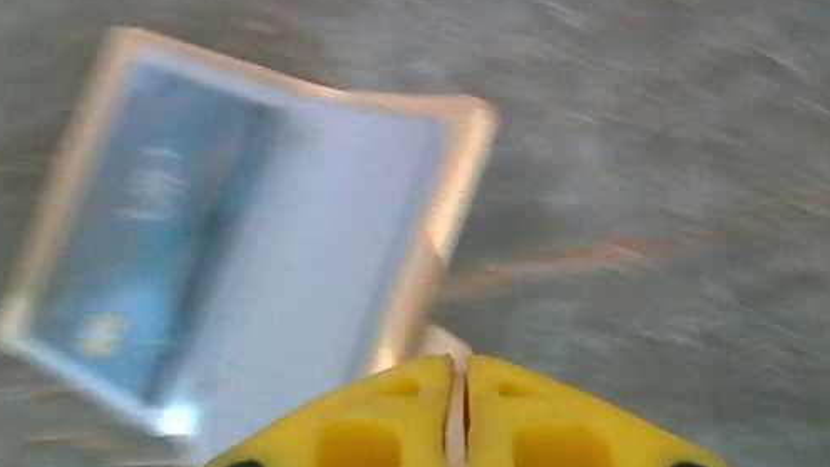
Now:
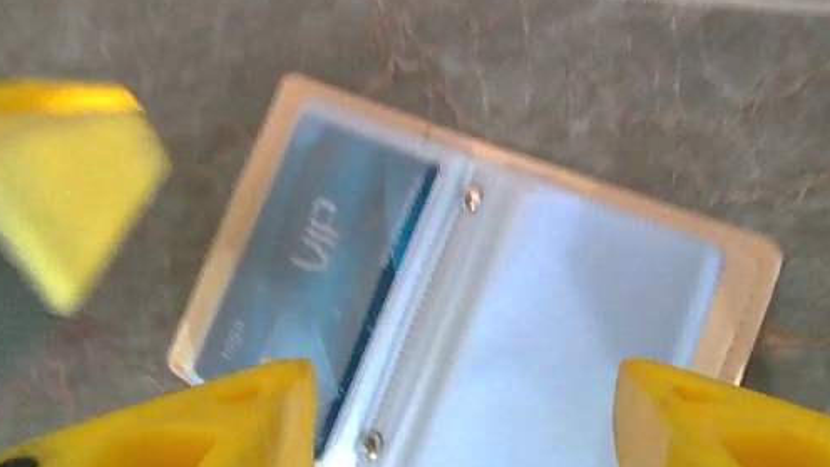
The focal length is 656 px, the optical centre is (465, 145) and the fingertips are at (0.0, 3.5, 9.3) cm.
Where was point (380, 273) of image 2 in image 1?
[208, 216]
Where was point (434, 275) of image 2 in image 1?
[259, 211]
